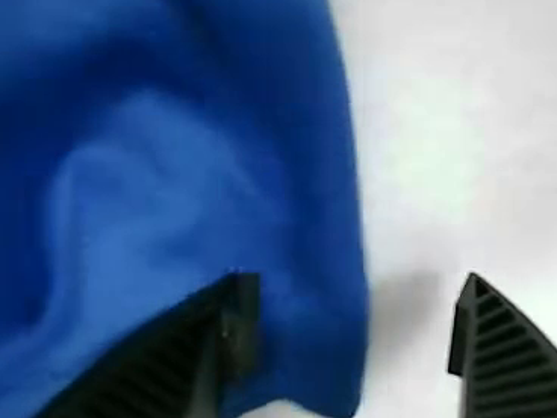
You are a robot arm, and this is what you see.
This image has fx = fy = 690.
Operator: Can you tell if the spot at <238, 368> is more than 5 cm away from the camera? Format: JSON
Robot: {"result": true}
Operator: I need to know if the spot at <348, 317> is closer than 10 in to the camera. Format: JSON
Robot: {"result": true}
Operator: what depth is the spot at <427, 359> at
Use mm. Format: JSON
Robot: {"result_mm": 137}
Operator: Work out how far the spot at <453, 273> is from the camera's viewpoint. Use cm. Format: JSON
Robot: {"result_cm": 12.8}
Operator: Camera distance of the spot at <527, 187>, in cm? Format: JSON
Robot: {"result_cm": 11.9}
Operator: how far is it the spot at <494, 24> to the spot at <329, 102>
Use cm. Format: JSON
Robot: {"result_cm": 2.8}
